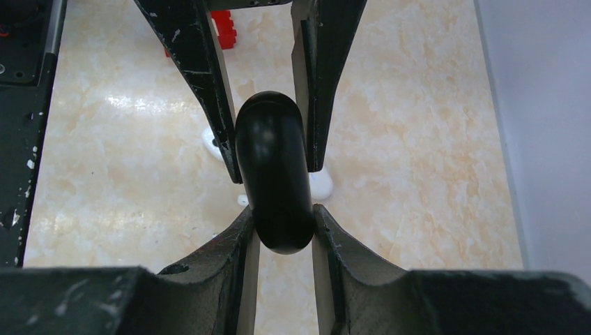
What's the z-distance of the spot at (386,251) from the camera in inches? A rough figure will do.
approximately 17 in

Now find how far the spot at (528,105) is from the spot at (184,26). Report lengths in inches. A rough figure will do.
approximately 25 in

Distance from the spot at (420,201) to the spot at (247,264) in inches? A rough figure will do.
approximately 17 in

how far away is the spot at (386,251) from the spot at (284,68)
Report lengths in inches. A rough figure will do.
approximately 12 in

Estimate depth: the spot at (284,68). Report lengths in inches. A rough figure will do.
approximately 18 in

Need to know how much deeper the spot at (420,201) is than the spot at (247,264). Report lengths in inches. A rough figure will do.
approximately 15 in

